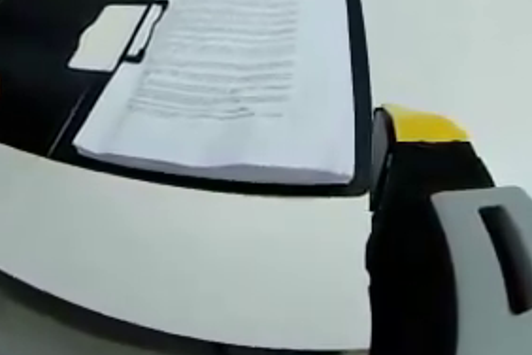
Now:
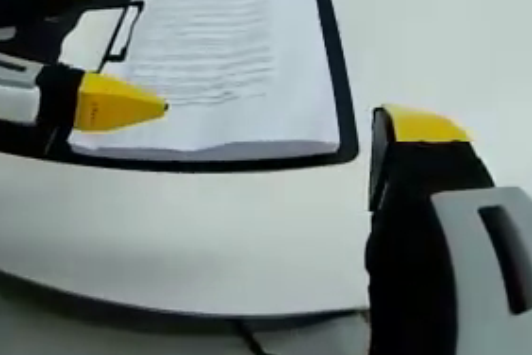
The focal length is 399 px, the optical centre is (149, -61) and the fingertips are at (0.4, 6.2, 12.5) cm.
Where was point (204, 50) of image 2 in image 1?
[224, 58]
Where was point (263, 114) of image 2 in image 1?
[277, 135]
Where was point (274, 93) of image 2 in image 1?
[291, 113]
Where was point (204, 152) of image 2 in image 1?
[213, 169]
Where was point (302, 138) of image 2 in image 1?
[315, 167]
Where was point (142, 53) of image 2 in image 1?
[160, 57]
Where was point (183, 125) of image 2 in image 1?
[194, 138]
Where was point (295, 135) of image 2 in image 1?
[308, 162]
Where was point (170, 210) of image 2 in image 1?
[174, 227]
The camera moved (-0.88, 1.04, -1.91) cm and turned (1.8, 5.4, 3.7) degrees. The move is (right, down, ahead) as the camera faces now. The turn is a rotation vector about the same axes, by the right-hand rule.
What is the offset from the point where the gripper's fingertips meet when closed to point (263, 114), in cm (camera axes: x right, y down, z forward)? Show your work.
In image 1: (277, 135)
Lens distortion: too large to triangulate
Depth ≈ 27.4 cm
Right of the camera ≈ 8.6 cm
Down from the camera ≈ 13.3 cm
Offset = (right, down, depth) − fingertips = (8.6, 13.3, 27.4) − (0.4, 6.2, 12.5) = (8.2, 7.1, 14.9) cm
Between the fingers? no
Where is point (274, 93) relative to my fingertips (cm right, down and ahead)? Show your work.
In image 1: (291, 113)
Lens distortion: too large to triangulate
Depth ≈ 28.8 cm
Right of the camera ≈ 9.8 cm
Down from the camera ≈ 12.2 cm
Offset = (right, down, depth) − fingertips = (9.8, 12.2, 28.8) − (0.4, 6.2, 12.5) = (9.4, 6.0, 16.3) cm
Between the fingers? no
